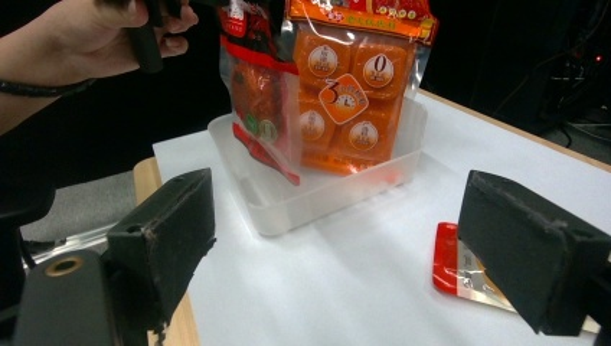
Operator: Now find how far pixel (306, 211) is from pixel (105, 218). Report lengths in cm.
Robot: 138 cm
Operator: Pixel (443, 131) or pixel (105, 218), which one's closer?
Robot: Pixel (443, 131)
Operator: which is nearer, pixel (75, 205) or pixel (306, 211)
Robot: Pixel (306, 211)
Operator: camera to pixel (79, 221) distance pls
Report lengths in cm.
Robot: 138 cm
